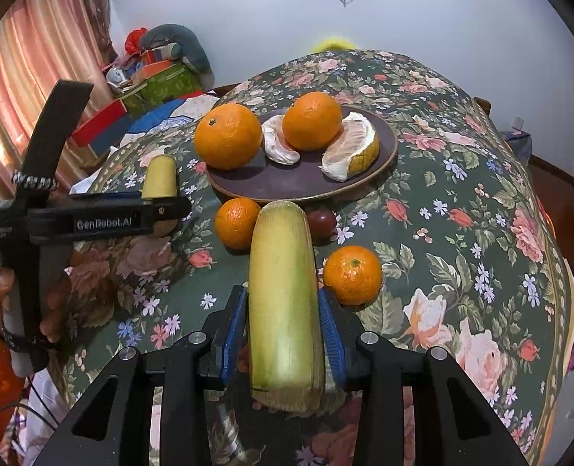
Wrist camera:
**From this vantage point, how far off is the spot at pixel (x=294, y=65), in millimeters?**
I'd estimate 505 mm.

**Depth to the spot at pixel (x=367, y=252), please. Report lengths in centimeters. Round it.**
Around 12 cm.

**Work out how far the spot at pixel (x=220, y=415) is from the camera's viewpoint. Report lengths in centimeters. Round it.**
Estimated at 9 cm.

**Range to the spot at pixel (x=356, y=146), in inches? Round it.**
It's 7 in away.

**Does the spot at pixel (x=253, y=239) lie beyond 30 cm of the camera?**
Nope.

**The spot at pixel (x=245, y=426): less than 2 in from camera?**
Nope.

